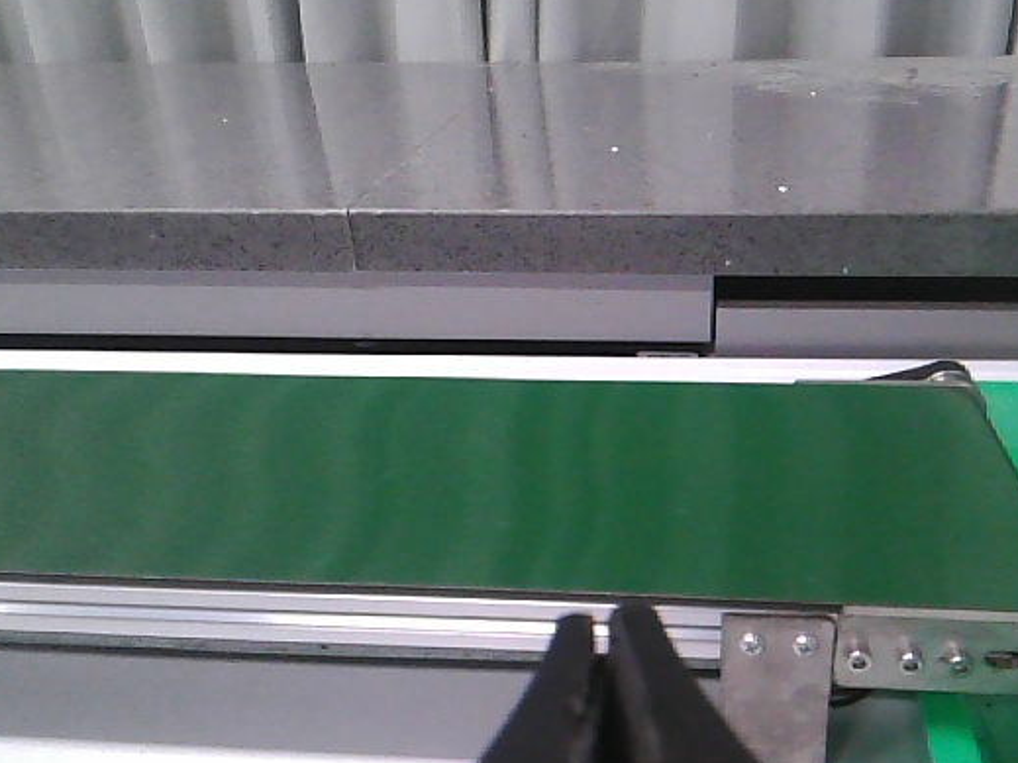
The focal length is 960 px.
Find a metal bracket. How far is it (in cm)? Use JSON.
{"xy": [775, 654], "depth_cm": 28.1}
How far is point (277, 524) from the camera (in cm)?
32.8
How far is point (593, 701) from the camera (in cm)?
9.1
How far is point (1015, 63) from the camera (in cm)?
97.0
